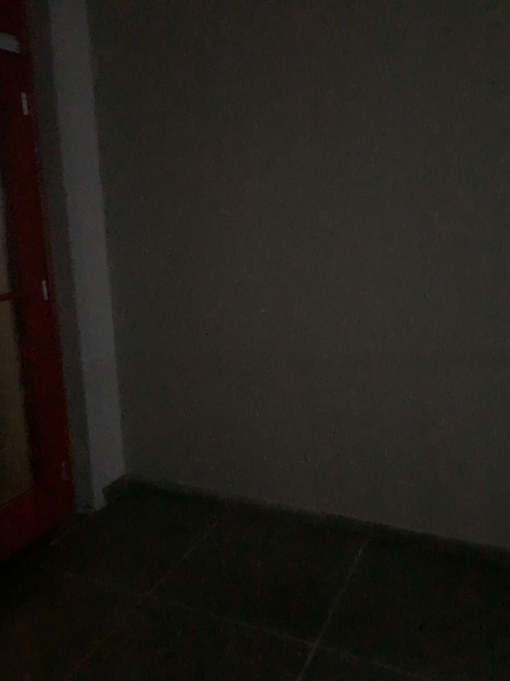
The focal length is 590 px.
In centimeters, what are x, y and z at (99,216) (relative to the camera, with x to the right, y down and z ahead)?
(-74, -59, 278)

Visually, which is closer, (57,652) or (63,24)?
(57,652)

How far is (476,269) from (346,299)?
1.72 feet

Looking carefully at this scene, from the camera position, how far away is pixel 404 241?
229 cm

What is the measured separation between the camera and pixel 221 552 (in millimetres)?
2488

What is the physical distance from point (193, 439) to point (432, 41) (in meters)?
2.01

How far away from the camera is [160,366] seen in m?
2.92

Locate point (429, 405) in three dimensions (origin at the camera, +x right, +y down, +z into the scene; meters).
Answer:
(0.71, 0.26, 2.38)

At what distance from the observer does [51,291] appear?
2.62m

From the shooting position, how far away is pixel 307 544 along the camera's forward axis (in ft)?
8.29

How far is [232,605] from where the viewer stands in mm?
2166

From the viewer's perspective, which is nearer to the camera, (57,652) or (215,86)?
(57,652)

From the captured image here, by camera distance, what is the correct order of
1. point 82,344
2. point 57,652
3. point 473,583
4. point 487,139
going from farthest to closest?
point 82,344 → point 473,583 → point 487,139 → point 57,652

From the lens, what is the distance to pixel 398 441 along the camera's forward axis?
2478 millimetres

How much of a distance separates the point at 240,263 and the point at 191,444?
3.14ft

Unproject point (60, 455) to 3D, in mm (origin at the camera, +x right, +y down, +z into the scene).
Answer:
(-891, 526, 2695)

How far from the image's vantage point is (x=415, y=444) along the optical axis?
2447 millimetres

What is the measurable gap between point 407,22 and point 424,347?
121cm

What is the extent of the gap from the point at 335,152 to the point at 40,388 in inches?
64.6

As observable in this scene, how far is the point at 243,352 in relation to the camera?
2.70 m

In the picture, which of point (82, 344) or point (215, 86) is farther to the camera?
point (82, 344)

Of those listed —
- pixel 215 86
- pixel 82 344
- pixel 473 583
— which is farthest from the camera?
pixel 82 344

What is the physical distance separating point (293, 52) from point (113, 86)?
0.89 m
